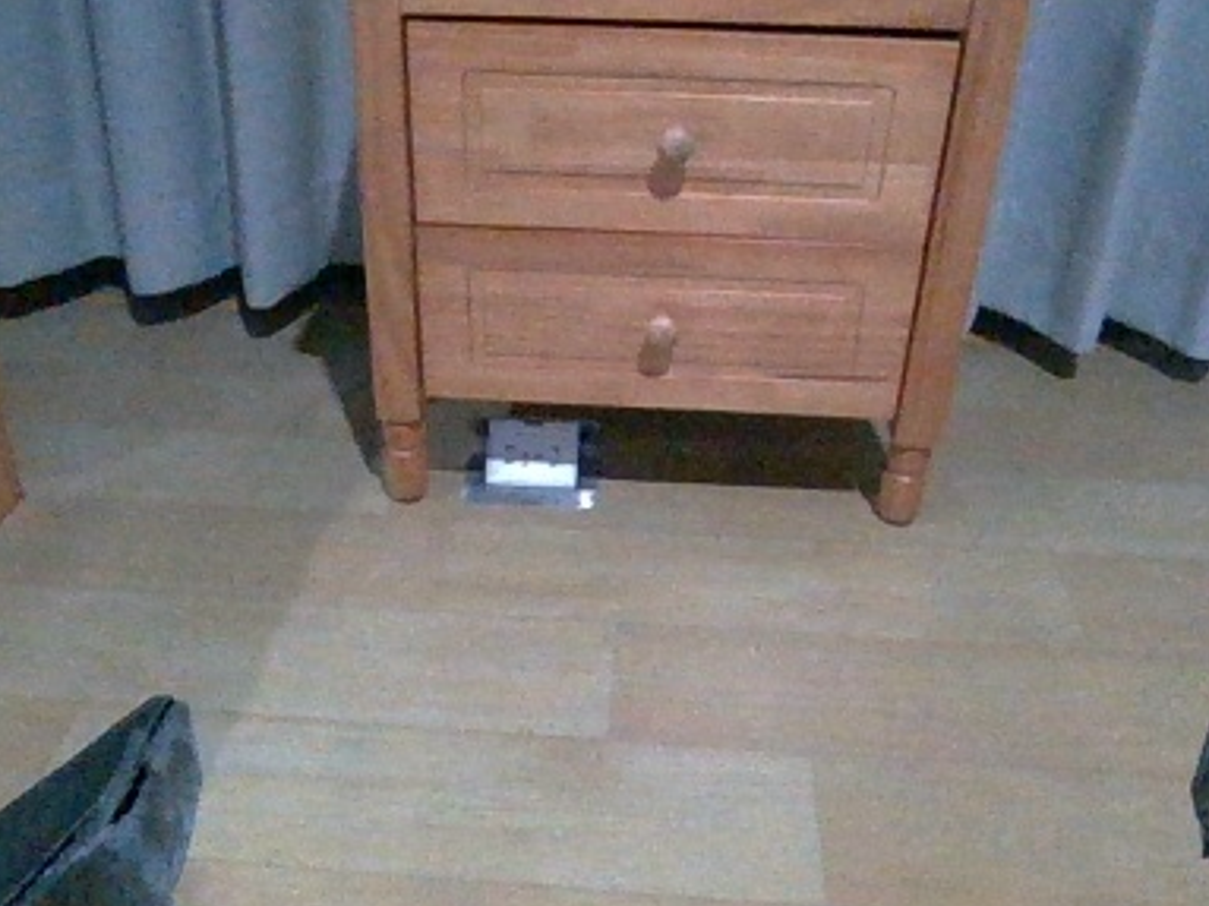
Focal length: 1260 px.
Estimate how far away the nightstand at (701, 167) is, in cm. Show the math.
Physical size ≈ 43.2 cm
Edge pixels: (361, 152), (992, 181)
Size in pixels = √((992 − 361)² + (181 − 152)²) = 632 px
Distance from the camera = focal length × physical size / size in pixels = 1260 × 43.2 / 632 = 86.1 cm
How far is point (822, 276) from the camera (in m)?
0.91
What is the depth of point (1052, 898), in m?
0.73
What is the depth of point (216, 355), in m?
1.32
